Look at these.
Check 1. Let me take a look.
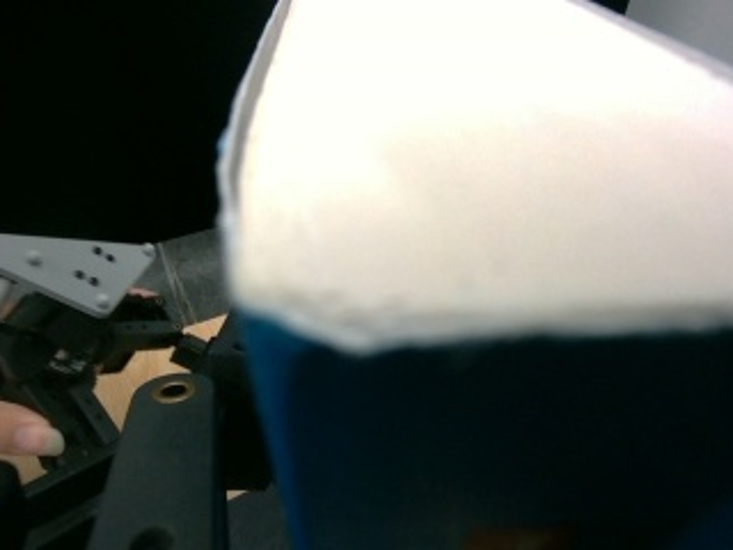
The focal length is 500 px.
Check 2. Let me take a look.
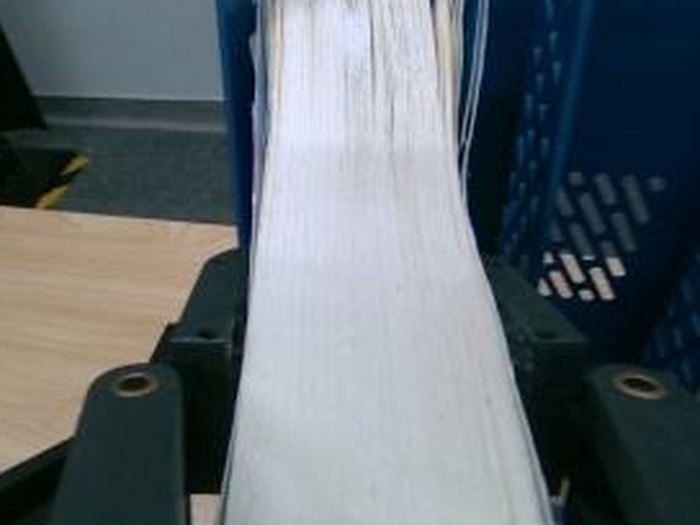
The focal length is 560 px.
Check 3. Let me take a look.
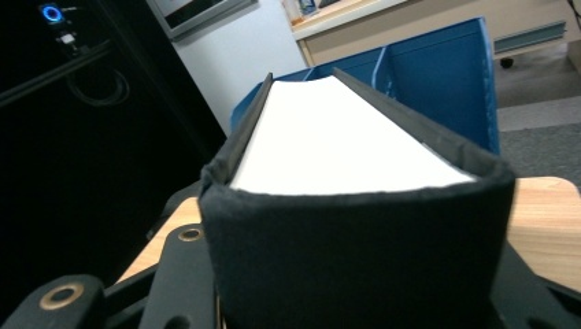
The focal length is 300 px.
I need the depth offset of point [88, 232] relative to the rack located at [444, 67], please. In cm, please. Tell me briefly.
Roughly 114.2 cm farther from the camera.
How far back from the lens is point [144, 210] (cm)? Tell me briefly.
168.8 cm, roughly.
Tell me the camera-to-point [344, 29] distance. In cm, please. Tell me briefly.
About 137.3 cm from the camera.
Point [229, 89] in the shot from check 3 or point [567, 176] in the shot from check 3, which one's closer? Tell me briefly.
I'd say point [567, 176] in the shot from check 3.
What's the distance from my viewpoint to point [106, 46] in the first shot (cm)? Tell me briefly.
Somewhere near 102.7 cm.
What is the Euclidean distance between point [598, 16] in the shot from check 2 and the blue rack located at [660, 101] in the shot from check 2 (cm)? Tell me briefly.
roughly 4.5 cm
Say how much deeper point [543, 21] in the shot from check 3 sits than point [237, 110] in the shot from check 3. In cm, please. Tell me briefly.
Depth difference is 74.4 cm.
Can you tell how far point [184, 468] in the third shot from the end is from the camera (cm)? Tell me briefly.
6.1 cm, roughly.
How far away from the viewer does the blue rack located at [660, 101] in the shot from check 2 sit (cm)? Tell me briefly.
22.5 cm, roughly.
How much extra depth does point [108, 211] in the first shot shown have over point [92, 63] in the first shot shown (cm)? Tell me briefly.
Depth difference is 21.6 cm.
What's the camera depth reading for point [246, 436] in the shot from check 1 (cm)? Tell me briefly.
I'd say 7.9 cm.
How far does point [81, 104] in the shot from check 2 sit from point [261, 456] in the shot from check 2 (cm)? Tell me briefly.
Roughly 177.6 cm in a straight line.
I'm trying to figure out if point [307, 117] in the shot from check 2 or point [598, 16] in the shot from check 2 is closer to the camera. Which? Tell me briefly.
Point [307, 117] in the shot from check 2 is in front.
